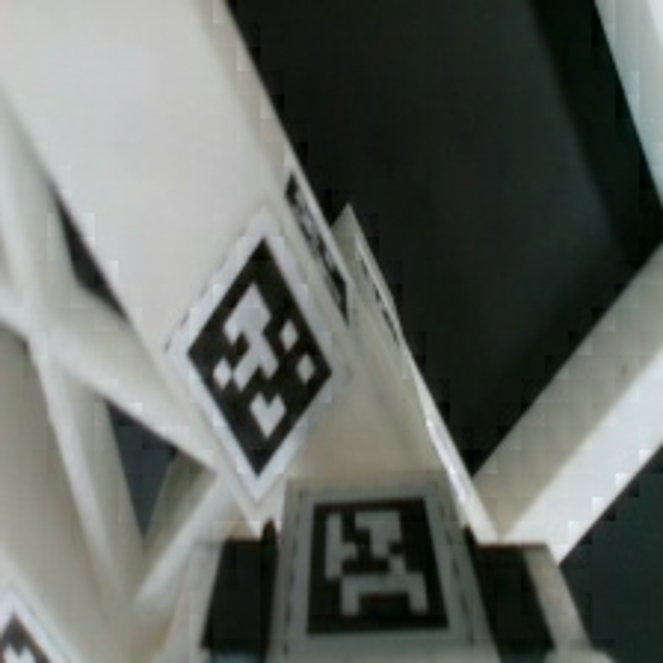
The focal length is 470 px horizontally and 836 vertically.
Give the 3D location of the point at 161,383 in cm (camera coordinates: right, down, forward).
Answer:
(-3.5, 0.6, 9.3)

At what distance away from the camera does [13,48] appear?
71 mm

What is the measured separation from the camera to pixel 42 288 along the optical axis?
87 mm

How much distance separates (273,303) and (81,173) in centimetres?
3.3

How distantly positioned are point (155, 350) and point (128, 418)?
0.434 ft

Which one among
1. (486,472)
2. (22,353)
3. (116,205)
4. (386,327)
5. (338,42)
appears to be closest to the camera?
(116,205)

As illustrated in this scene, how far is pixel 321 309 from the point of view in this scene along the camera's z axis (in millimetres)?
81

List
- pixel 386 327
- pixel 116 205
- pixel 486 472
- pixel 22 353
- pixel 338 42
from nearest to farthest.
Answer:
pixel 116 205 < pixel 22 353 < pixel 386 327 < pixel 338 42 < pixel 486 472

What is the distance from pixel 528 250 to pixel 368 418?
0.13 metres

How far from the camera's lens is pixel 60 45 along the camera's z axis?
7.2 centimetres

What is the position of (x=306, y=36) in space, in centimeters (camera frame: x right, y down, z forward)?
(-1.1, -6.0, 17.2)

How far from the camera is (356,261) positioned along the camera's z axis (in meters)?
0.14

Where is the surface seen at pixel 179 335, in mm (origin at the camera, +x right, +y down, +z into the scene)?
(-27, 1, 81)

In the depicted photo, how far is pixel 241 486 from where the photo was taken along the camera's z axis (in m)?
0.09

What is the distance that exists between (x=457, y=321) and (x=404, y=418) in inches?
4.40

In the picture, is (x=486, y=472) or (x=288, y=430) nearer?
(x=288, y=430)

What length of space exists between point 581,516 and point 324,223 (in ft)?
0.44

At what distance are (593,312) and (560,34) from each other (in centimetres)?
6.6

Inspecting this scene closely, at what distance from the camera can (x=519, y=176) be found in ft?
0.61

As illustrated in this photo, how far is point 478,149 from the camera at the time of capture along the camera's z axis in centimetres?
18.2

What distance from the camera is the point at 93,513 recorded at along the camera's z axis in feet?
0.31

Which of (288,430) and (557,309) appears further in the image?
(557,309)

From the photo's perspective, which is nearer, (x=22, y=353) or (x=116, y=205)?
(x=116, y=205)
